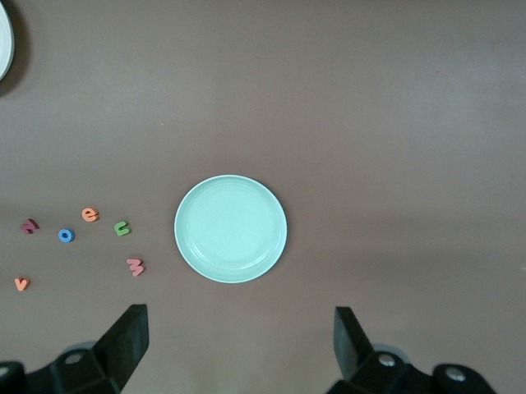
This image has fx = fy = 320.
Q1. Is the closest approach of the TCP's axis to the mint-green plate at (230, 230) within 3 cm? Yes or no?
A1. No

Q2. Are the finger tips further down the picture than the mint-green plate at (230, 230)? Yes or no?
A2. Yes

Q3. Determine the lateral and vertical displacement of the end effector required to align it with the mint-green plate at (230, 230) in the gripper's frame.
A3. Left 0.05 m, down 0.05 m

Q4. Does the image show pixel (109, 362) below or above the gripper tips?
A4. Below

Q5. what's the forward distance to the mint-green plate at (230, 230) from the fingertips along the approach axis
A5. 0.42 m

